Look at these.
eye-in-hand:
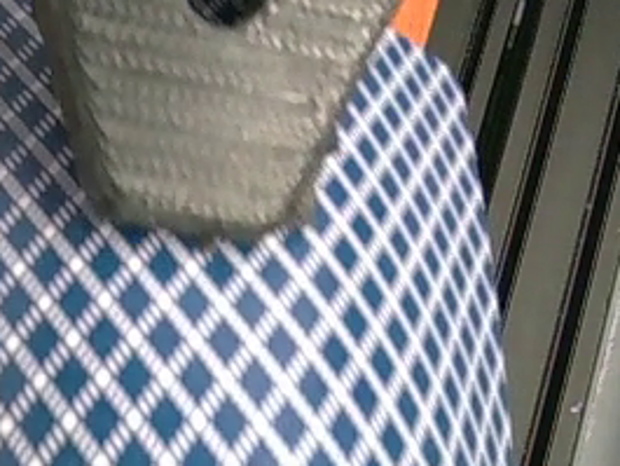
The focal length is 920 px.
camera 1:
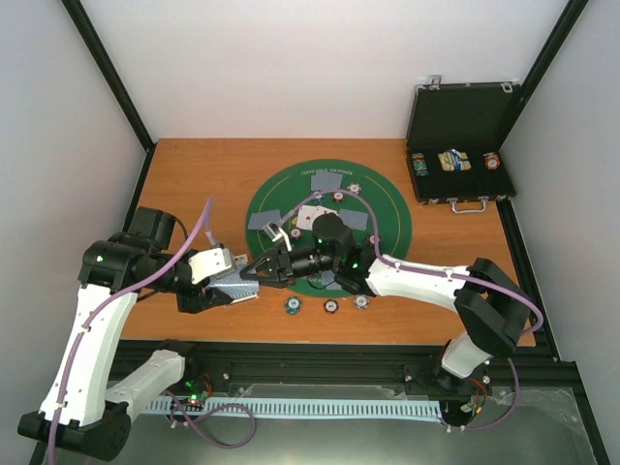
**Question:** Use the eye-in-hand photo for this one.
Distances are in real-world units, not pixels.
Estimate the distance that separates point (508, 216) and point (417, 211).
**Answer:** Approximately 12.4 inches.

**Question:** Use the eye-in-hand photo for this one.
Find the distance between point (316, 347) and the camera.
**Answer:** Approximately 2.5 inches.

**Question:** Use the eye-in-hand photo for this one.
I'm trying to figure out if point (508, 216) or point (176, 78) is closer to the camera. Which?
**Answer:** Point (176, 78).

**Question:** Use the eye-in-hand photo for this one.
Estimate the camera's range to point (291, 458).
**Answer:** Approximately 2.3 inches.

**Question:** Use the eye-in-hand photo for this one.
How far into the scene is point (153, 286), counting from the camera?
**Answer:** Approximately 2.5 inches.

